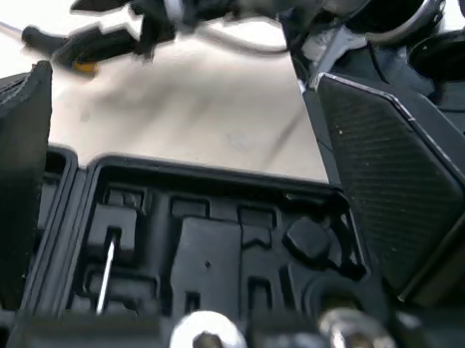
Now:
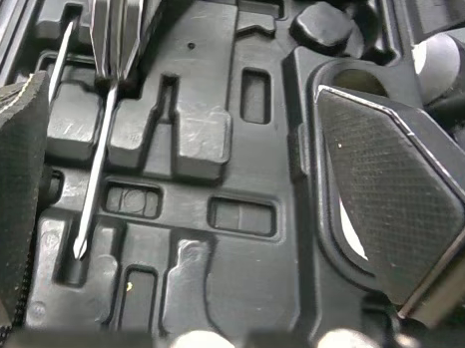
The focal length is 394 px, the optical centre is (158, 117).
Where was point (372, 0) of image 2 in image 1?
[344, 217]
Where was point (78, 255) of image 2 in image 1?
out of view
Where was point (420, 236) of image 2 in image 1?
on the gripper
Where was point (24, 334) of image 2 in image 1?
on the gripper
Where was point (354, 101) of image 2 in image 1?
on the gripper
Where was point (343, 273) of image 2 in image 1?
out of view
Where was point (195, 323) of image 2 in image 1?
out of view
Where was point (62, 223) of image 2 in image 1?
out of view
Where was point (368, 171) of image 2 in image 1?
on the gripper
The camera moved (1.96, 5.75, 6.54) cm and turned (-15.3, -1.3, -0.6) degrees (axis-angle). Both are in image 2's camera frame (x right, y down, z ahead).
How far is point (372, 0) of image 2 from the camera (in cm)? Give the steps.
Match in image 1: (344, 217)
Lens distortion: small
With the camera's turn undone = (344, 217) rotated by (15.3, 1.3, 0.6) degrees = (349, 112)
Disparity in y = 112 - 0 = 112 px
Pixels from centre = 112 - 117 = -5 px
Depth = (focal length * move down - pixels from centre * move ahead) / disparity = (394 * 5.75 - (-5) * 6.54) / 112 = (2265.5 - (-32.7)) / 112 = 2298.2 / 112 = 20.5 cm
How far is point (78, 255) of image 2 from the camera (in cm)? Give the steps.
Match in image 1: out of view, so can't triangulate
Depth by eye ~ 14.0 cm
